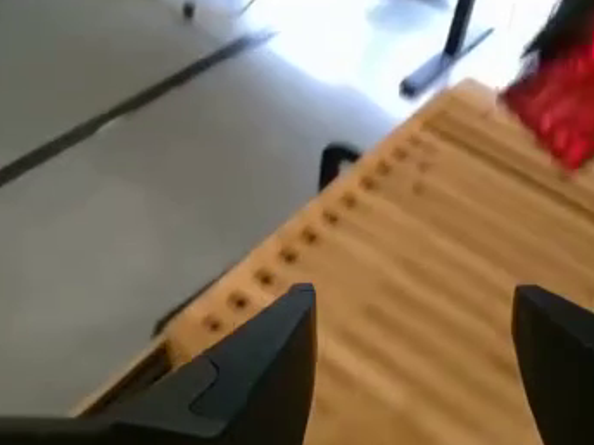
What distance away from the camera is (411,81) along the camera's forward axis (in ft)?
7.683

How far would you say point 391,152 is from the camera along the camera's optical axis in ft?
1.742

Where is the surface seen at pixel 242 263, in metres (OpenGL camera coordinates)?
(-0.041, -0.031, -0.442)

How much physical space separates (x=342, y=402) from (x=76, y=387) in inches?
49.65

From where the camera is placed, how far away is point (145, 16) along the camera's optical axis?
257.7cm

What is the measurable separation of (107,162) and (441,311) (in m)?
1.744

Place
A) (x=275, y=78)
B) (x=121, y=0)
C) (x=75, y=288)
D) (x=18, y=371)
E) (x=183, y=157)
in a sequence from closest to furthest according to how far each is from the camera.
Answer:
(x=18, y=371), (x=75, y=288), (x=183, y=157), (x=275, y=78), (x=121, y=0)

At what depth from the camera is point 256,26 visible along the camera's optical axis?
2592 millimetres

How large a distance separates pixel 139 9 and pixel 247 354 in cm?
281.8

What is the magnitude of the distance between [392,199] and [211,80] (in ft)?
6.382

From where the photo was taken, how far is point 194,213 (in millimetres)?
1846

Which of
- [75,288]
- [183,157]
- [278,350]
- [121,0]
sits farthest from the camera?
[121,0]

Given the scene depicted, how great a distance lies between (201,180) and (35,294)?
0.607 meters

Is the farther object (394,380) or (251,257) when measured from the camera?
(251,257)

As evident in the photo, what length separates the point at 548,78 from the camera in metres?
0.203

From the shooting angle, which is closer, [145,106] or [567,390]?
[567,390]

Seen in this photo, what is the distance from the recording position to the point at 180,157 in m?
2.004

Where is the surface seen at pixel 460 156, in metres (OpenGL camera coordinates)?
(0.160, 0.065, -0.531)

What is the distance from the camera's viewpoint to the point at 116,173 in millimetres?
1944

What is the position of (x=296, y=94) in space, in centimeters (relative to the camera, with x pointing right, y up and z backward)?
(0.2, 52.4, -228.2)

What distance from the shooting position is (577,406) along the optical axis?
0.077 meters

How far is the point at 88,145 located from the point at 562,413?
6.883 ft

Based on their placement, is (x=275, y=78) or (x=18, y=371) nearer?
(x=18, y=371)
